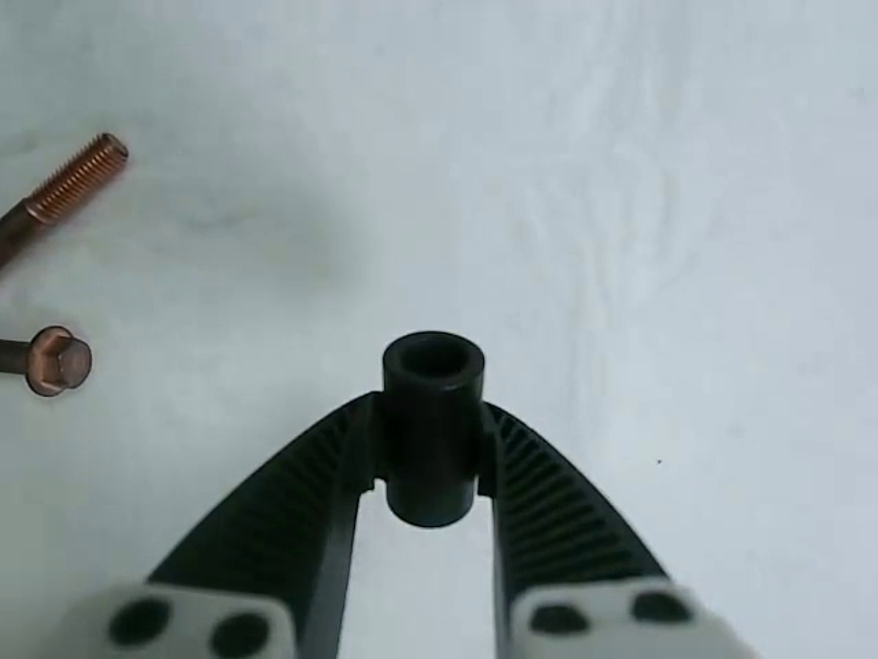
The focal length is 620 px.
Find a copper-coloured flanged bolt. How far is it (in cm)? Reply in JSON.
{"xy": [52, 363], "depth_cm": 17.5}
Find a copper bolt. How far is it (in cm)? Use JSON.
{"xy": [89, 170], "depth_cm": 17.2}
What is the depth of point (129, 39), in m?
0.168
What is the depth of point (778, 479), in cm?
19.8
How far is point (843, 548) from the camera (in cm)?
20.4
